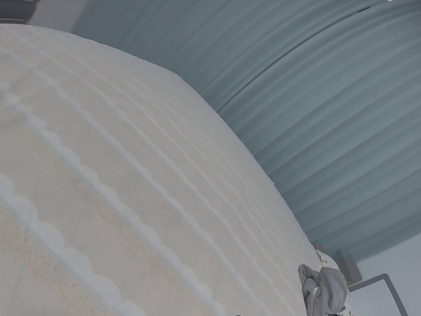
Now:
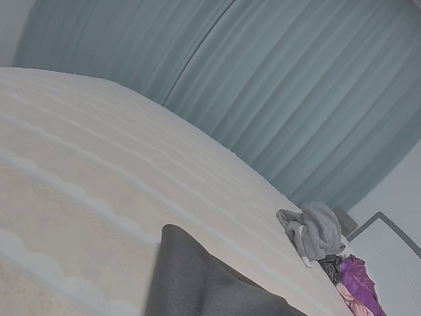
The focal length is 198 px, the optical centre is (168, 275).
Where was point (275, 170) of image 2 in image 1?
[302, 205]
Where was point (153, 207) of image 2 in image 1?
[232, 288]
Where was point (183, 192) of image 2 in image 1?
[247, 264]
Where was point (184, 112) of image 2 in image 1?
[235, 124]
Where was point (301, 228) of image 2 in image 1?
[316, 290]
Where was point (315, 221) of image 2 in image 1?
[328, 288]
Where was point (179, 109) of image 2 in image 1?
[231, 120]
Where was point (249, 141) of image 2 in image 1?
[288, 171]
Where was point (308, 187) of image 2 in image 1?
[327, 229]
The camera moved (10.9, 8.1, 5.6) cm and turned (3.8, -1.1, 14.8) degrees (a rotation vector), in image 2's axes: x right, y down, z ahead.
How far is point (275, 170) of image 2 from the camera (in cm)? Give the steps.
Match in image 1: (302, 205)
Lens distortion: too large to triangulate
Depth by eye ≈ 129.0 cm
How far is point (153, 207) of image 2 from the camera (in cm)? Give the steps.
Match in image 1: (232, 288)
Lens distortion: small
With the camera's turn undone = (232, 288) rotated by (-3.8, 1.1, -14.8) degrees = (239, 284)
Disparity in x = 239 - 153 = 86 px
Pixels from centre = 239 - 168 = 71 px
Depth = (focal length × move right - pixels from centre × move ahead) / disparity = (198 × 10.9 - 71 × 5.6) / 86 = (2158.2 - 397.6) / 86 = 1760.6 / 86 = 20.5 cm
